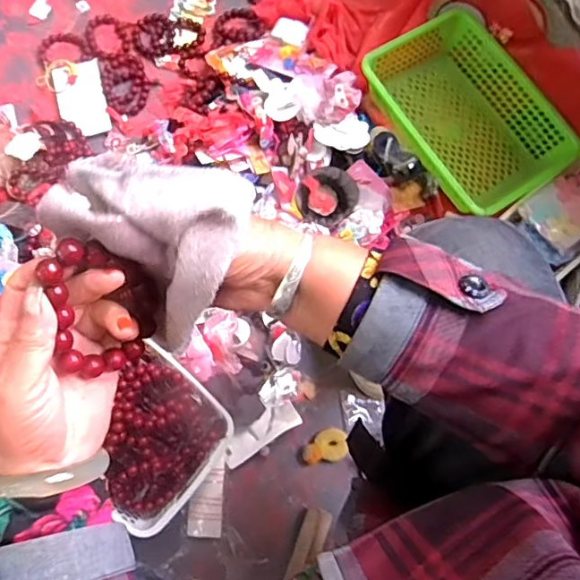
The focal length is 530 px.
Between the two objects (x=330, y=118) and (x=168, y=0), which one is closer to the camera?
(x=330, y=118)

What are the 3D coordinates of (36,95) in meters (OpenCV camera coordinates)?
(-0.450, -0.344, 0.894)

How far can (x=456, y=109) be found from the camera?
1.00 meters

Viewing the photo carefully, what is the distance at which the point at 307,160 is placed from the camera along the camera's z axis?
83.4cm

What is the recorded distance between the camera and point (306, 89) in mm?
834

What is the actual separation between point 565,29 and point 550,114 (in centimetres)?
27.8

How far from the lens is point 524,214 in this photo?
2.903 ft

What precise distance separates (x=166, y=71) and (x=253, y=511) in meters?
0.75

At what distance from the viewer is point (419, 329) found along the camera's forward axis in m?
0.32

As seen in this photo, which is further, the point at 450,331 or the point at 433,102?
the point at 433,102

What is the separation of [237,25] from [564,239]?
0.67 meters

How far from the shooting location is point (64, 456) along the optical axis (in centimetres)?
30.1

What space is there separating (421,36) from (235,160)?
0.41 m

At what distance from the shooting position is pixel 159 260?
0.29 metres

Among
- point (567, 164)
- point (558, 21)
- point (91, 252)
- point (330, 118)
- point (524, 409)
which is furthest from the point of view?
point (558, 21)

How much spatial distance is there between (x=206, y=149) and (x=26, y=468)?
2.132ft

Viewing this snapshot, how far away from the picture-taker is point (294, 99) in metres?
0.83

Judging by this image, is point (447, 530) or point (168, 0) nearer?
point (447, 530)

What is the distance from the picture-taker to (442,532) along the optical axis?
300mm

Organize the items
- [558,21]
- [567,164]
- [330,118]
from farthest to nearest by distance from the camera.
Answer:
[558,21] > [567,164] > [330,118]

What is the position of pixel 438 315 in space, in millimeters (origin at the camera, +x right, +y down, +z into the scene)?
(84, 14, 318)

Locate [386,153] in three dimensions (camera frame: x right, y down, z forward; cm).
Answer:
(14.9, -22.0, 86.7)
